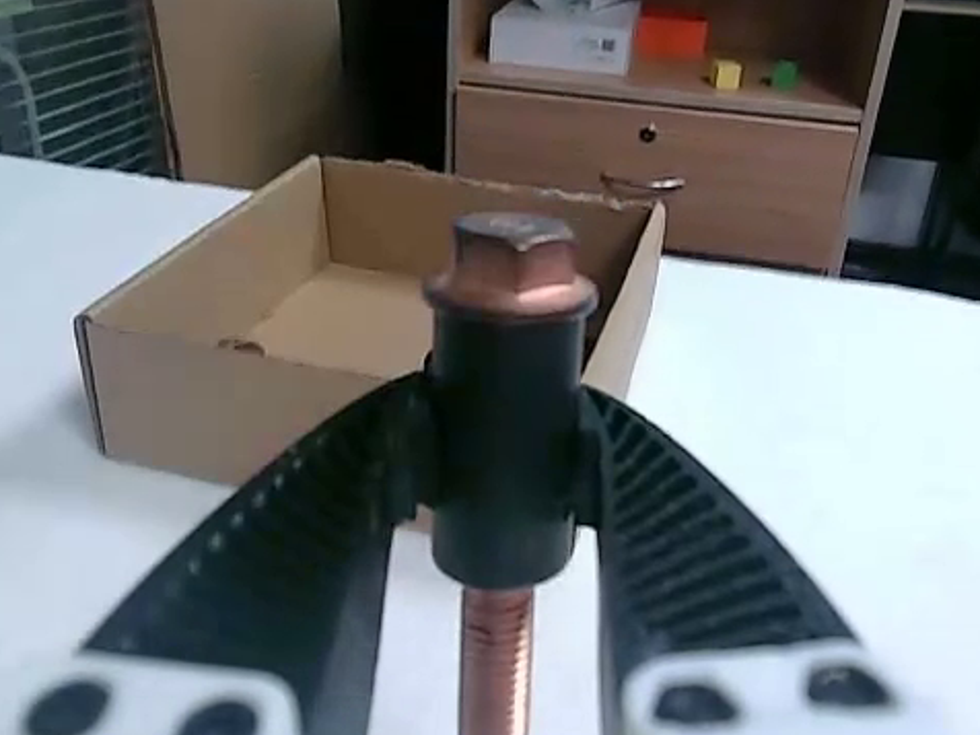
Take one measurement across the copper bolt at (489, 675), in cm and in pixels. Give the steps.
True size ≈ 1.0 cm
Edge pixels: (462, 675), (530, 676)
Size in the image = √((530 - 462)² + (676 - 675)²) = 68 px
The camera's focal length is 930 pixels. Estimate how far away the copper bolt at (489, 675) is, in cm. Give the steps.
Depth = focal length · true size / size in the image = 930 · 1.0 / 68 = 13.7 cm
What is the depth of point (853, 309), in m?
0.426
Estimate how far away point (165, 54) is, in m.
1.199
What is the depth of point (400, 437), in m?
0.117
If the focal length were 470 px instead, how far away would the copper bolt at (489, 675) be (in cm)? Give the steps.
Depth = focal length · true size / size in the image = 470 · 1.0 / 68 = 6.9 cm
